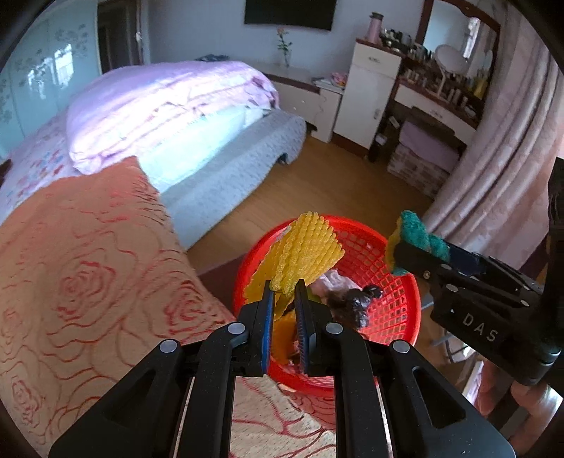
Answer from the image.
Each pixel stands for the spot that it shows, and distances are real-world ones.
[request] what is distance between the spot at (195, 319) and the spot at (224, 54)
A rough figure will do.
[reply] Approximately 2658 millimetres.
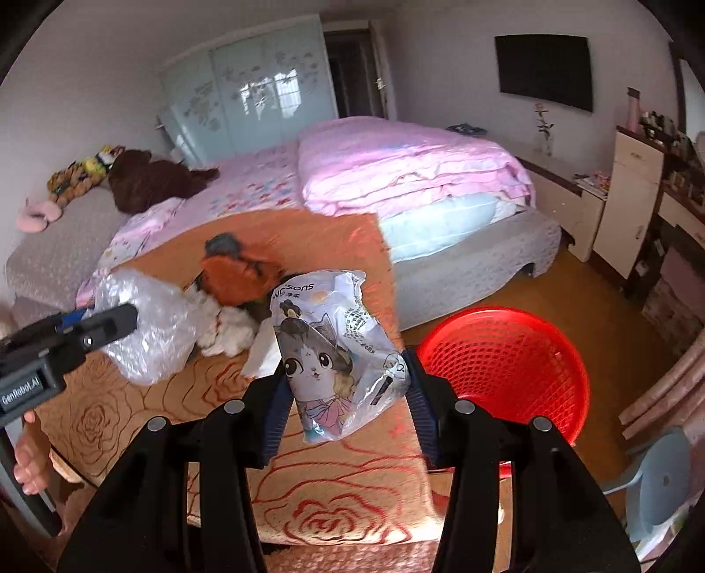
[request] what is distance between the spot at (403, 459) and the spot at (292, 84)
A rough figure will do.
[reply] Approximately 3890 millimetres.
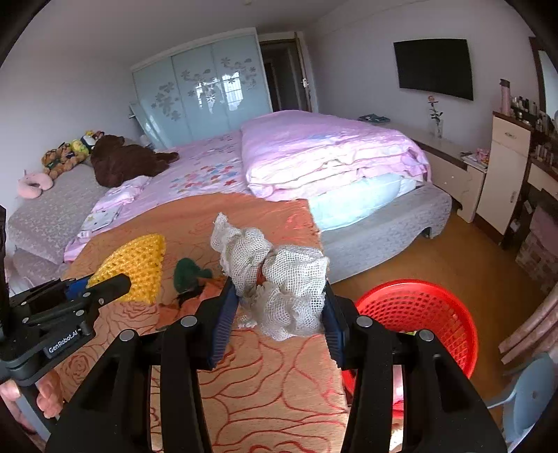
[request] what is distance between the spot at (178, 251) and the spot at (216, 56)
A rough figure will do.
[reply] Approximately 3733 millimetres.
